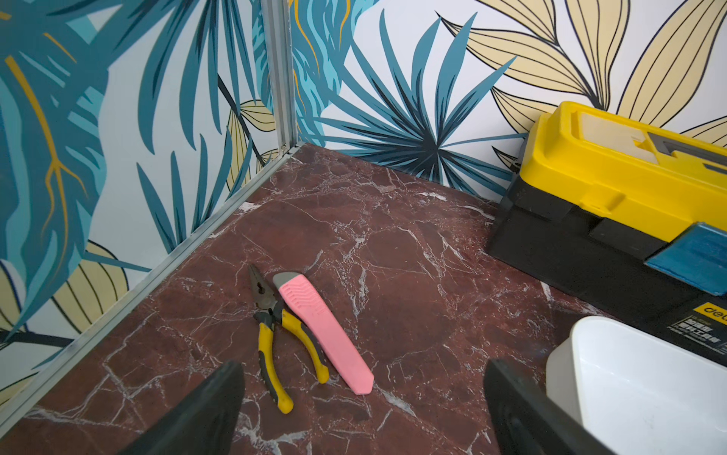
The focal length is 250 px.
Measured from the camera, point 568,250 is 12.5in away.
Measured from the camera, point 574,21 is 13.2in away.
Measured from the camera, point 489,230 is 16.9in away.
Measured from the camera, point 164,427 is 2.5in away.
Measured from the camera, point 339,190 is 17.7in away.
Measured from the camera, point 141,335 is 10.2in away.
